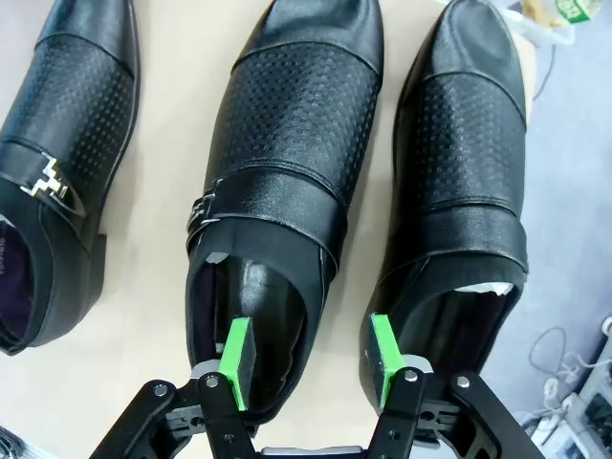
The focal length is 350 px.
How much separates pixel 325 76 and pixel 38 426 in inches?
21.21

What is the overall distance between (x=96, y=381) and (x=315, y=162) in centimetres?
30.9

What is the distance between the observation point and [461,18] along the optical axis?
0.161 m

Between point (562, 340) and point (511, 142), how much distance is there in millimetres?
1675

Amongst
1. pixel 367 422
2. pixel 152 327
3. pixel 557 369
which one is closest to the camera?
pixel 152 327

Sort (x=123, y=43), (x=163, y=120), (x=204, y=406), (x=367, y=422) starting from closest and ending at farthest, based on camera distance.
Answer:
(x=204, y=406) < (x=123, y=43) < (x=163, y=120) < (x=367, y=422)

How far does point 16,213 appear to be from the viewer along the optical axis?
0.140 m

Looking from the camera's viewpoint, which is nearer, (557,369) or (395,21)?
(395,21)

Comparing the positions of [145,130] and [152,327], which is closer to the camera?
[145,130]

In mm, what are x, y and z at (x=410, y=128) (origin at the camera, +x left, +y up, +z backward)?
(-60, 61, -184)

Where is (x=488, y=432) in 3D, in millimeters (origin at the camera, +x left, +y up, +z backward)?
(-52, -56, -78)

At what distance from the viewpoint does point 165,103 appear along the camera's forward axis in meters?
0.209

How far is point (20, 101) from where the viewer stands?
0.147 metres

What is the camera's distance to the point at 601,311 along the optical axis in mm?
1235

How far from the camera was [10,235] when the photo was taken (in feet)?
0.532

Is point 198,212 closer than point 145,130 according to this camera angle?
Yes

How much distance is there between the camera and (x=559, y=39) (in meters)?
0.813

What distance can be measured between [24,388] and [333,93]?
471 millimetres

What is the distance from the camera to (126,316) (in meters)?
0.258

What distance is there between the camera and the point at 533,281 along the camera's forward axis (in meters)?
1.201

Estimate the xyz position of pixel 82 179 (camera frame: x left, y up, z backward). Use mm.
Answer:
(132, 34, -175)

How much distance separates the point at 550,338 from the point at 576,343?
8.59 inches

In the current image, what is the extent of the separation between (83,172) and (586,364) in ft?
7.008
